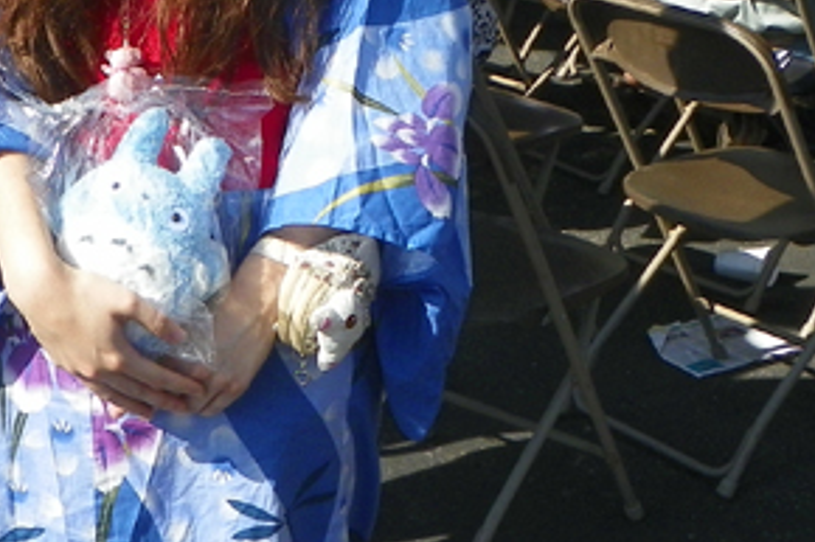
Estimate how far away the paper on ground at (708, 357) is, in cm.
418.4
